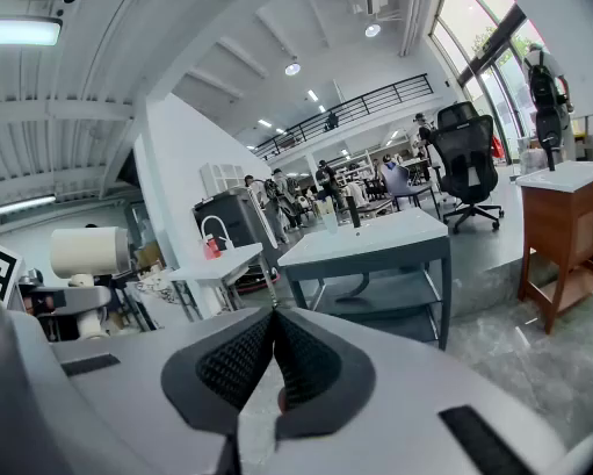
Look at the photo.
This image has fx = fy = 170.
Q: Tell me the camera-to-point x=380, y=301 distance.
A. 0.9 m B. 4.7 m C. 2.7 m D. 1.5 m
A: A.
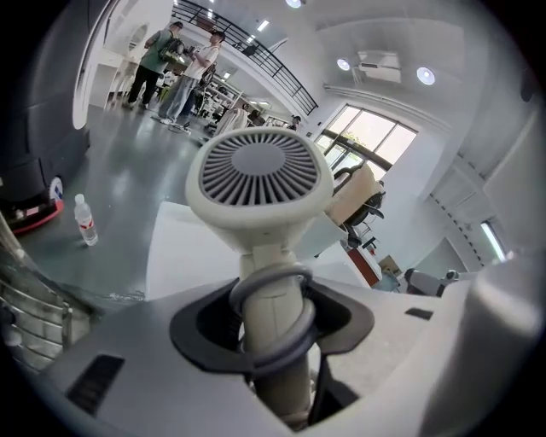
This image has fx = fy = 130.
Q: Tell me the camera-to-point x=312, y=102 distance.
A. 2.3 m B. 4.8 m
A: B.
